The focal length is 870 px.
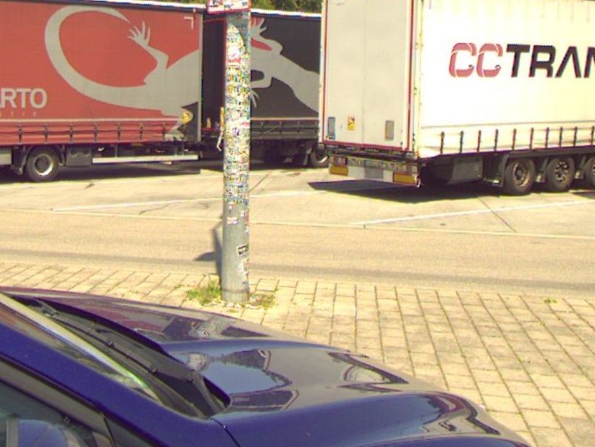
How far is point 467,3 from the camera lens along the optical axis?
1715cm

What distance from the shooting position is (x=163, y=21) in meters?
20.0

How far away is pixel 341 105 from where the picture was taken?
58.2 feet

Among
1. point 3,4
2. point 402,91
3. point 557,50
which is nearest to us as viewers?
point 402,91

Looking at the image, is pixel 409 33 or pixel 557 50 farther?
pixel 557 50

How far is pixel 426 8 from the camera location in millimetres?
16394

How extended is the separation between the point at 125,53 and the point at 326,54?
4816 millimetres

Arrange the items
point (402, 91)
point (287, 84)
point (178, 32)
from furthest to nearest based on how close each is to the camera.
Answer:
point (287, 84) → point (178, 32) → point (402, 91)

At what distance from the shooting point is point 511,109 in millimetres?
18381

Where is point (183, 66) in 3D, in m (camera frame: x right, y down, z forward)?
(-2.74, -3.60, 20.47)

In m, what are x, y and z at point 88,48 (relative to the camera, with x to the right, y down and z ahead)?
(-4.66, -3.75, 18.75)

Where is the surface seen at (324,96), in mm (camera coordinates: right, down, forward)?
(513, -2505, 18012)

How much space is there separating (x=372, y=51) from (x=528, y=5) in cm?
358

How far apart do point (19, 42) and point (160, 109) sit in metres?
3.94

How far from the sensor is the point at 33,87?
1804cm

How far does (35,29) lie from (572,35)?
11387mm

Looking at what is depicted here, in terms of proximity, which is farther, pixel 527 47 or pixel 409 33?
pixel 527 47

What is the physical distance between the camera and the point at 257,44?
22.0 meters

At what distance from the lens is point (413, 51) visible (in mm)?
16366

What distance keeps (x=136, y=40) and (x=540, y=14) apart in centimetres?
859

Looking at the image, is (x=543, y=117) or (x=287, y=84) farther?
(x=287, y=84)

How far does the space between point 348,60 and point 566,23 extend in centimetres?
497

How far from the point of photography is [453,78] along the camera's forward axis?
1712 cm
